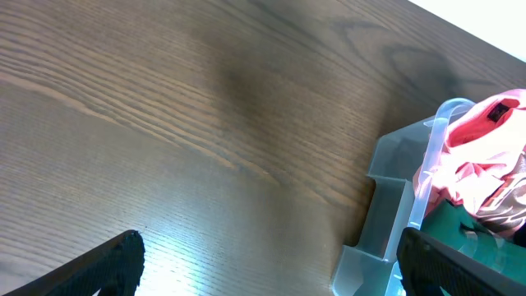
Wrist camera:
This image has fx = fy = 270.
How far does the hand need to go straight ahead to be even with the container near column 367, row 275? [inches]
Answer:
~5 inches
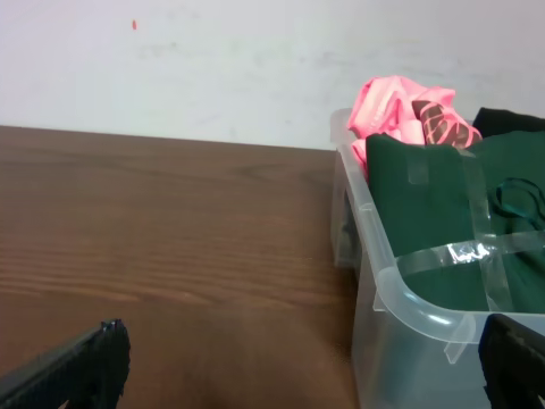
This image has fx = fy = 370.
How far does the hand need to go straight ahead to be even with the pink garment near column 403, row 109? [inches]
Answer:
~10 inches
